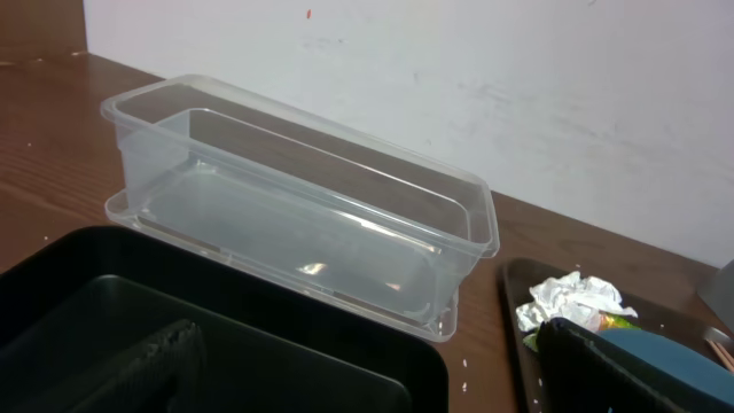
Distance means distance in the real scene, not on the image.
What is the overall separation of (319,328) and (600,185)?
535mm

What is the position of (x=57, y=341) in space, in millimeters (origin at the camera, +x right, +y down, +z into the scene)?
(-193, 83, 229)

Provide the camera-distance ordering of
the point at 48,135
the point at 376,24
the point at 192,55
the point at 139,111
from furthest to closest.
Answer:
1. the point at 192,55
2. the point at 376,24
3. the point at 48,135
4. the point at 139,111

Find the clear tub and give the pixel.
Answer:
[310,218]

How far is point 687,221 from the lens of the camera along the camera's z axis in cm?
60.2

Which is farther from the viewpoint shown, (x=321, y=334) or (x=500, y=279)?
(x=500, y=279)

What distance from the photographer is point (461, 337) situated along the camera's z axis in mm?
331

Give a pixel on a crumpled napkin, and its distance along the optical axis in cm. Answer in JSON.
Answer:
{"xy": [574, 301], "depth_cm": 37.3}

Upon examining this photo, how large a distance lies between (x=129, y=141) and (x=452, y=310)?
0.320 m

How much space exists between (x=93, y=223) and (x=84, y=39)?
45.7cm

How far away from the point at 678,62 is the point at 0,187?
77.9 centimetres

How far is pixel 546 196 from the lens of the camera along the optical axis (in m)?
0.615

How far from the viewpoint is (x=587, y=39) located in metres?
0.497

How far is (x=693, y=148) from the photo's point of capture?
547 millimetres

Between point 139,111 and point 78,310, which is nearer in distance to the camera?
point 78,310

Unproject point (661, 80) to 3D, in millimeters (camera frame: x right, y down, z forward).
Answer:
(404, -175, 509)

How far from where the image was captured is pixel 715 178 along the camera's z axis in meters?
0.563

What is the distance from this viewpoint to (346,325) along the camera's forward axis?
0.263 metres

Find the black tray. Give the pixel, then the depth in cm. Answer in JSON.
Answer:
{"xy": [229, 333], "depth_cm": 26.8}

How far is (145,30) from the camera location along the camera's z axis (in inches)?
22.62
